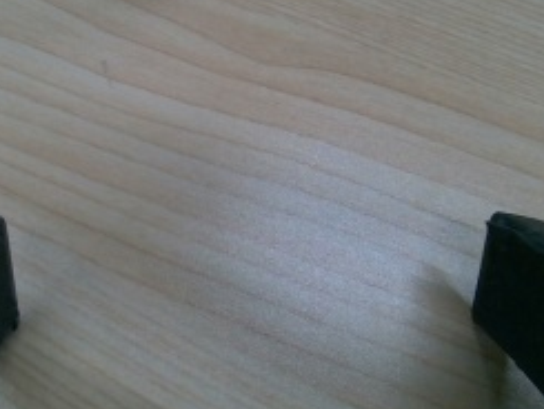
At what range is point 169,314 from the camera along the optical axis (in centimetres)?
9.5

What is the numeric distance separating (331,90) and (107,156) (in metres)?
0.06

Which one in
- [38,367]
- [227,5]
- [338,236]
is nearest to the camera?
[38,367]

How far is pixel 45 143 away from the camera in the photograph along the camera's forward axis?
4.24 inches

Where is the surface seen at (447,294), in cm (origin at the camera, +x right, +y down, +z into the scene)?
(3.6, 1.9, 10.5)

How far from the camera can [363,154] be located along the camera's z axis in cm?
11.8

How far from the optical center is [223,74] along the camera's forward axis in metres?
0.12

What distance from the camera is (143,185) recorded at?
0.350 ft

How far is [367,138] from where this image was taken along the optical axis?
120mm

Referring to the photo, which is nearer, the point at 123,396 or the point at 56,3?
the point at 123,396

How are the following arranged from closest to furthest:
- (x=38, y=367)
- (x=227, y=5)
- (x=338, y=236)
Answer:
(x=38, y=367) → (x=338, y=236) → (x=227, y=5)

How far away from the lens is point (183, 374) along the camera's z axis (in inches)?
3.57

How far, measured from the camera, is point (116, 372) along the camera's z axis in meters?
0.09

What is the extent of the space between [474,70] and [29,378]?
12.9 centimetres

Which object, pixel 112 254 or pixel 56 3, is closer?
pixel 112 254

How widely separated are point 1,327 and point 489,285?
83 mm

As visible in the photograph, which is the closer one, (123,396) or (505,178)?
(123,396)

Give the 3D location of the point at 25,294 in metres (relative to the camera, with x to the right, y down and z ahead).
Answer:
(-0.050, 0.018, 0.092)

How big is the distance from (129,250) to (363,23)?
0.09 meters

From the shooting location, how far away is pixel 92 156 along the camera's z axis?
0.354 feet

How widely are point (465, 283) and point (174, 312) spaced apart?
61 mm

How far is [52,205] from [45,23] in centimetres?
5.7

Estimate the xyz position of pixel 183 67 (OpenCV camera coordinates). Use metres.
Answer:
(-0.023, -0.035, 0.123)
